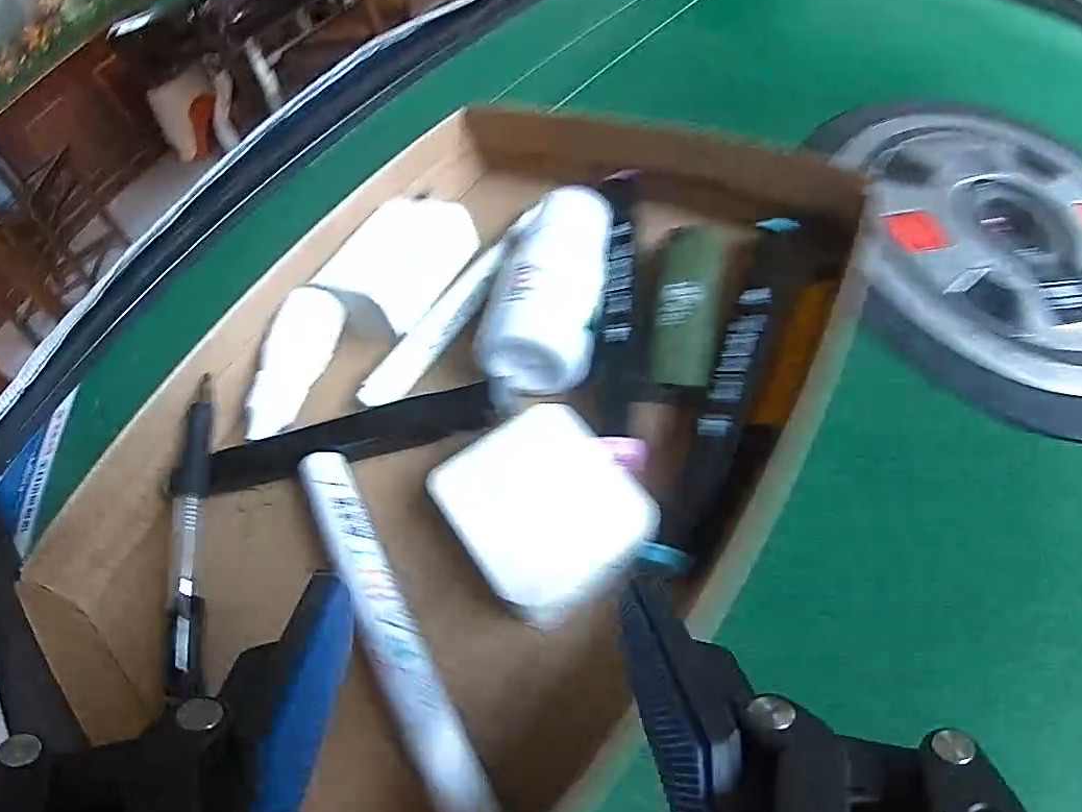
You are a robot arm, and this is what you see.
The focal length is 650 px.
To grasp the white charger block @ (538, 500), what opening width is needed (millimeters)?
Around 47mm, I'd say.

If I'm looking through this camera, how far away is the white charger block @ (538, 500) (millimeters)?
I'd estimate 174mm.

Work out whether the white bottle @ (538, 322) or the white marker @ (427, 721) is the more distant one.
the white bottle

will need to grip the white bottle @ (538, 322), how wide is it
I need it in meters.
0.036m or so.

